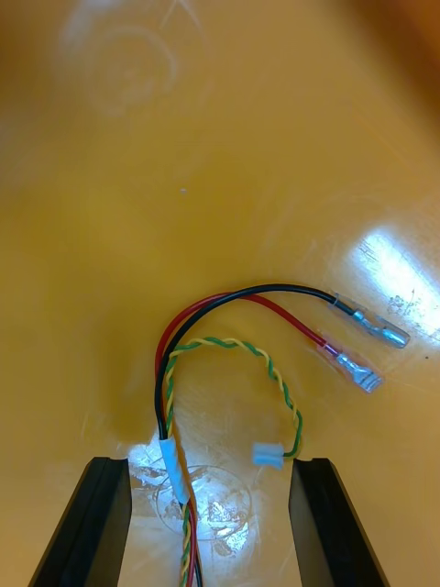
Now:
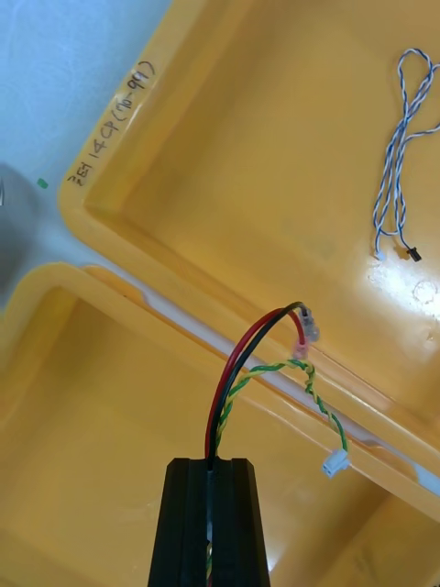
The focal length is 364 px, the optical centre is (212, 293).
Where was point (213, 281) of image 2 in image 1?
out of view
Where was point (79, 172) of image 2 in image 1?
out of view
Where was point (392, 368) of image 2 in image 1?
out of view
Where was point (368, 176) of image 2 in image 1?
out of view
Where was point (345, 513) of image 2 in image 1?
out of view
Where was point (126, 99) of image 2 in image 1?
out of view
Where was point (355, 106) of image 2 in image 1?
out of view
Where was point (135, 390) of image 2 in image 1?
[192, 172]
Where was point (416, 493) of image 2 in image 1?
out of view
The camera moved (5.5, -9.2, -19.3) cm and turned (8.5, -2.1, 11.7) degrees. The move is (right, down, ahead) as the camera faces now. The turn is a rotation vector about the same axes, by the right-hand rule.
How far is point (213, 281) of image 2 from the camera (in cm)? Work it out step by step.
In image 1: out of view, so can't triangulate
Estimated depth ≈ 27.2 cm
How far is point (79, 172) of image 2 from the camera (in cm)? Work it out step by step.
In image 1: out of view, so can't triangulate
Estimated depth ≈ 20.1 cm
